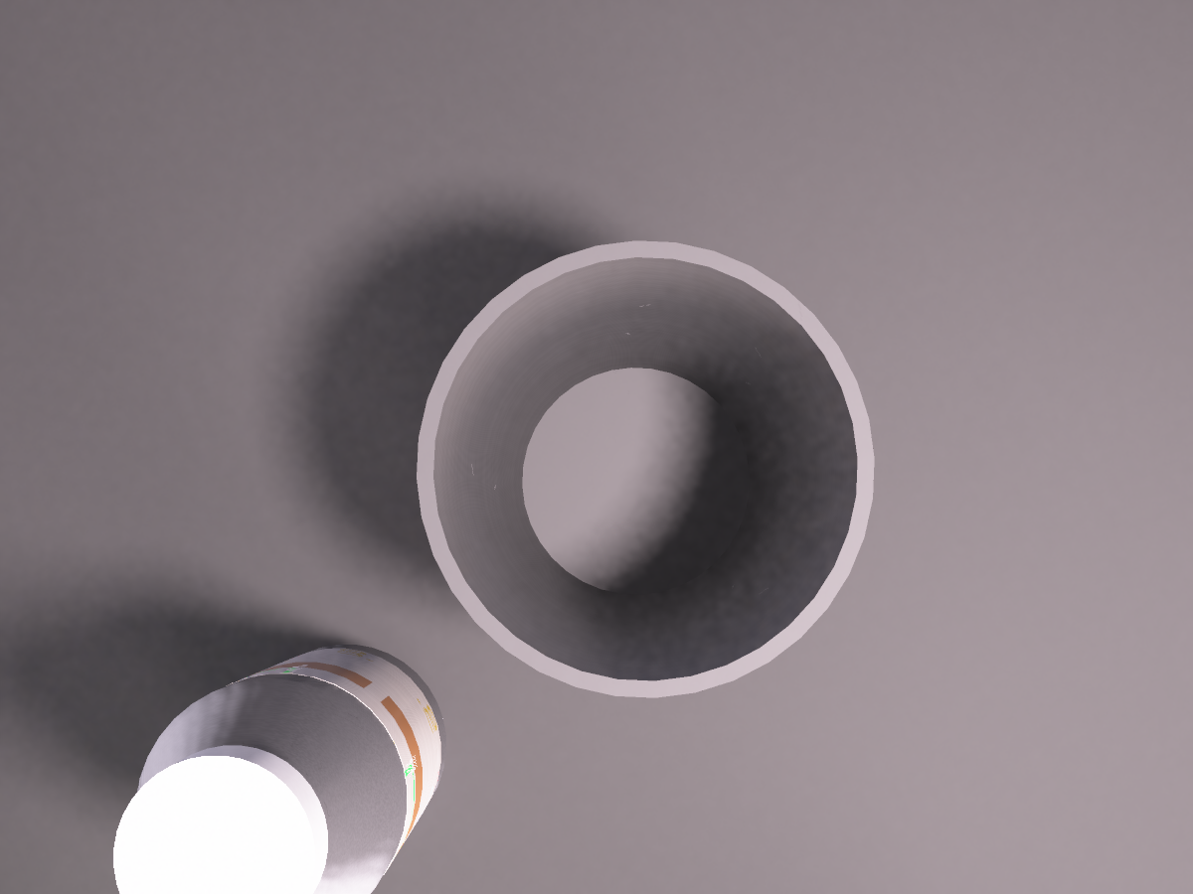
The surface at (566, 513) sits 41.2 centimetres from the camera.
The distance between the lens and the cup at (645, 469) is 41.3 centimetres.
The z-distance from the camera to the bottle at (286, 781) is 27.5 centimetres.
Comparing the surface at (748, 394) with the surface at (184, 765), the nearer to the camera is the surface at (184, 765).
